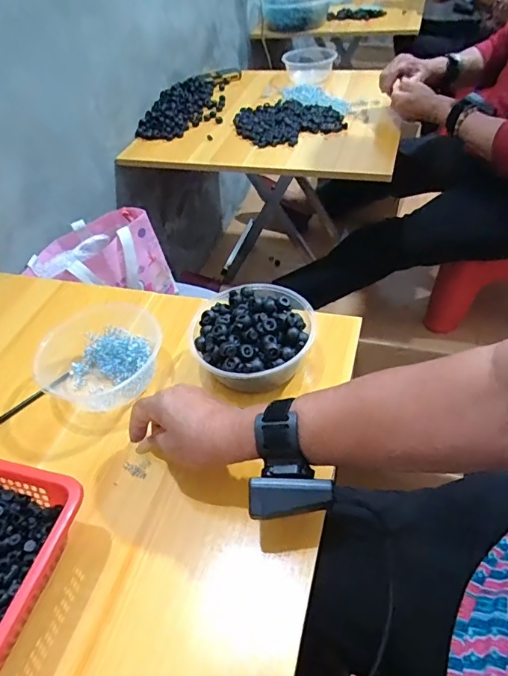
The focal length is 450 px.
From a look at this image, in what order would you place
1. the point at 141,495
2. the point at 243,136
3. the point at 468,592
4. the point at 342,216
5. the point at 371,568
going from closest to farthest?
the point at 468,592
the point at 371,568
the point at 141,495
the point at 243,136
the point at 342,216

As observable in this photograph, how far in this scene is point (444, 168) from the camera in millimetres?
1155

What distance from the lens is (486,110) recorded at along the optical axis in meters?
0.853

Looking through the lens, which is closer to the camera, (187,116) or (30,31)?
(30,31)

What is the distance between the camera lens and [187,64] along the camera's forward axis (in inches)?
46.91

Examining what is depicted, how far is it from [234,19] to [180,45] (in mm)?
363

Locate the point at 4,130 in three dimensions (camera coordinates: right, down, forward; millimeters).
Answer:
(-393, -326, 713)

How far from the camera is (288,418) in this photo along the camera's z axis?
366 mm

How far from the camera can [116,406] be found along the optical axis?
520 mm

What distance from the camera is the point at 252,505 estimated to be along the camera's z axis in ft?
1.215

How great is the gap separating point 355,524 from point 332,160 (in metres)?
0.844

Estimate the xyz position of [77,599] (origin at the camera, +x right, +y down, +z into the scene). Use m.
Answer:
(-0.152, 0.225, 0.389)

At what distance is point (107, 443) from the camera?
0.492 metres

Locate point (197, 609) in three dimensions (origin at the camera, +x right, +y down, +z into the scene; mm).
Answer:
(-47, 226, 377)

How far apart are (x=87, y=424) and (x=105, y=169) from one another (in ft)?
2.158

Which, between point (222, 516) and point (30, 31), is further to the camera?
point (30, 31)

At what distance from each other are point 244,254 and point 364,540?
1.182 metres

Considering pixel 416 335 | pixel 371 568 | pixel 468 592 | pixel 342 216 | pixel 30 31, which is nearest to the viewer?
pixel 468 592

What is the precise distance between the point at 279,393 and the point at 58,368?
0.290m

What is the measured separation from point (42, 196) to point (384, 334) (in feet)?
2.848

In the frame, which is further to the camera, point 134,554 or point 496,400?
point 134,554

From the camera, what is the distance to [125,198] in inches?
41.08

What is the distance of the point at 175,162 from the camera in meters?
0.923
